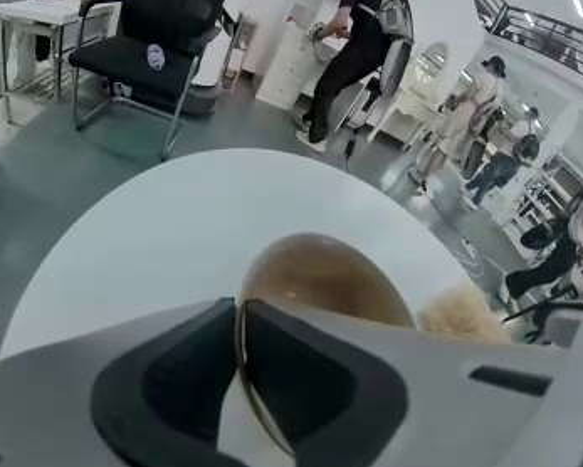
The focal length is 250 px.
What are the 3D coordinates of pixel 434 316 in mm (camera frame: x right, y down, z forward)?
(135, 81, 233)

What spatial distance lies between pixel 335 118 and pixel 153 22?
228.1 centimetres

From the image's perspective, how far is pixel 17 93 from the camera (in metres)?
0.846

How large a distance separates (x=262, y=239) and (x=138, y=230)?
0.102 meters

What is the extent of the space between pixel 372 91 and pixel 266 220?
3.025 m

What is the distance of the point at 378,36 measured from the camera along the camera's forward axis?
1.416 m

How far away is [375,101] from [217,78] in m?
2.101

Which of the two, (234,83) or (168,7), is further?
(234,83)

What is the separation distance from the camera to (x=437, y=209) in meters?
2.762

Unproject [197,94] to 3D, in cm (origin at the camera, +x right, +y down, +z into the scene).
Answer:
(-56.5, -84.9, 131.9)

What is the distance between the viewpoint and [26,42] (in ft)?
2.538

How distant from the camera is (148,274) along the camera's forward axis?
0.479ft

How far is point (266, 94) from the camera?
2219 millimetres

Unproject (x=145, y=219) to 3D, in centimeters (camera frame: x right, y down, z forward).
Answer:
(-10.5, -0.7, 16.3)

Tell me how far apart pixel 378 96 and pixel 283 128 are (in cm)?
148.2

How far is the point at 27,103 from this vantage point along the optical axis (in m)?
0.864

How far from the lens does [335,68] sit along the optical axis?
1639 millimetres

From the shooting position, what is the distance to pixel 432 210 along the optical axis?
2.638 m

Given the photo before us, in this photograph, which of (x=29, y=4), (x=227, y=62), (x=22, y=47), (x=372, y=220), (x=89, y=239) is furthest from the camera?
(x=227, y=62)

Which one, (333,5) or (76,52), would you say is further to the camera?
(333,5)

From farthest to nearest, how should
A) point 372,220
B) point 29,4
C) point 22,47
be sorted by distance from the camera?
point 22,47 → point 29,4 → point 372,220

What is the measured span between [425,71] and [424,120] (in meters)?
0.686

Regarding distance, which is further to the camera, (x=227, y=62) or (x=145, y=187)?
(x=227, y=62)
